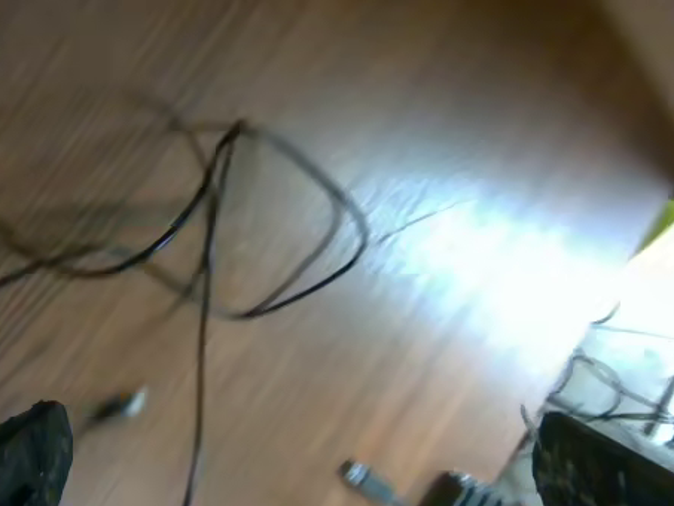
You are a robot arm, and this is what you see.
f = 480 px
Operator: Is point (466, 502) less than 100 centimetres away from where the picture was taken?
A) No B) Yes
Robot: B) Yes
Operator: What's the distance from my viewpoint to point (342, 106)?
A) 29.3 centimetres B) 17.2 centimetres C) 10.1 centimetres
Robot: A) 29.3 centimetres
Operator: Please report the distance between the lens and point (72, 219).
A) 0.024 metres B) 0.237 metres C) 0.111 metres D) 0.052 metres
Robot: B) 0.237 metres
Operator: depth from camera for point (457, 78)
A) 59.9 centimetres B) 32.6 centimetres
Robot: B) 32.6 centimetres
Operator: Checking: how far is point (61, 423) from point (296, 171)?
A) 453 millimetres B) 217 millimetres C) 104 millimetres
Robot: B) 217 millimetres
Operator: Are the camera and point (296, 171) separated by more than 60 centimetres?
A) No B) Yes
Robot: A) No
